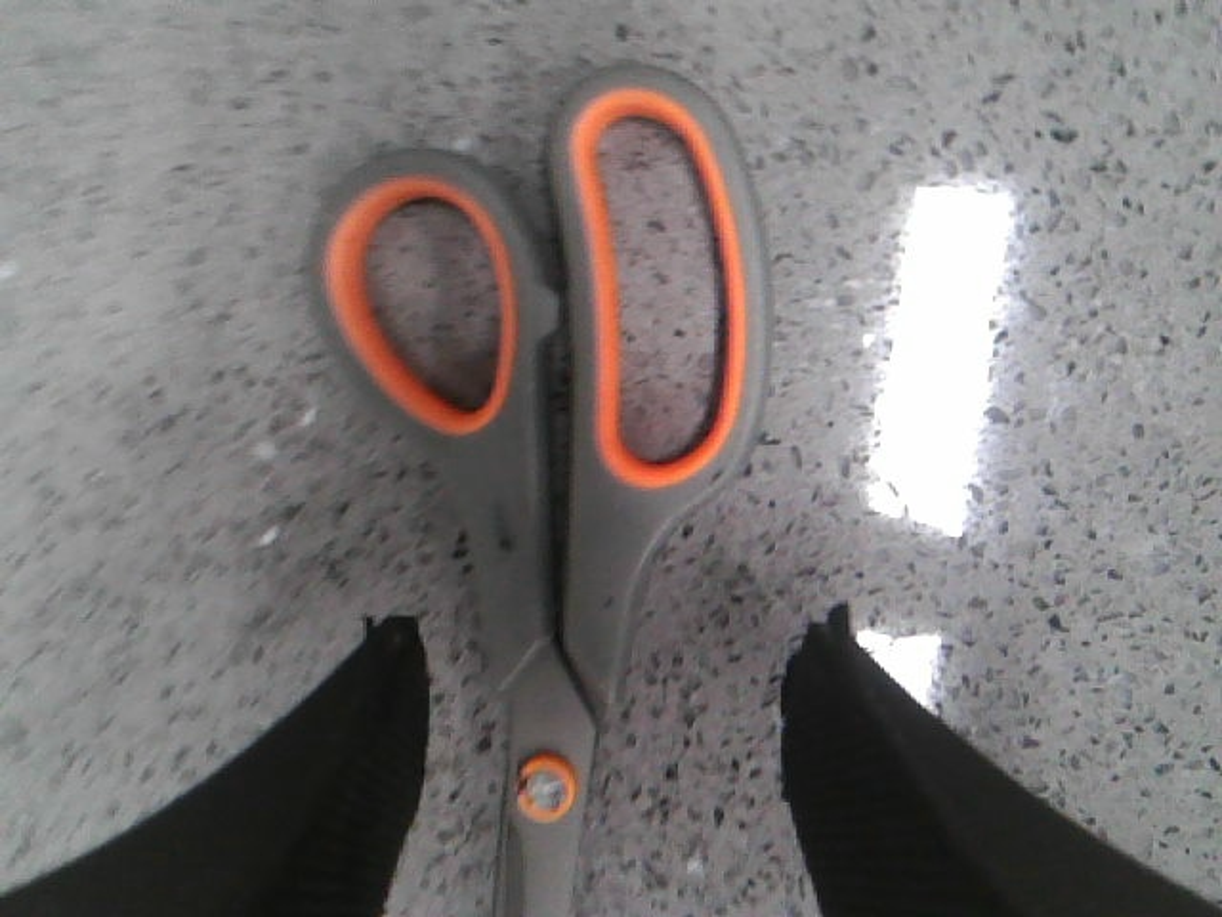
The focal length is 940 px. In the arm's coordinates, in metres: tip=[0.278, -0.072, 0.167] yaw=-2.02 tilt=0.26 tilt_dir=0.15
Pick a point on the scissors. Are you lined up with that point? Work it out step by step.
Scissors: at (573, 478)
Going straight down, the gripper lands at: (642, 583)
Gap right in the image ~ -0.013 m
Gap up in the image ~ 0.017 m
Image right, in the arm's axes = (cos(yaw), sin(yaw)) = (cos(-2.02), sin(-2.02)) = (-0.434, -0.901)
Image up, in the arm's axes = (-sin(yaw), cos(yaw)) = (0.901, -0.434)
Move = gap right * image right + gap up * image up = -0.013 * (-0.434, -0.901) + 0.017 * (0.901, -0.434) = (0.021, 0.004) m
Goal = tip + move = (0.278, -0.072) + (0.021, 0.004) = (0.299, -0.068) m
Length of the move = sqrt(0.021**2 + 0.004**2) = 0.021 m
Lined up (within 0.02 m)? 0.021 >= 0.02, so no
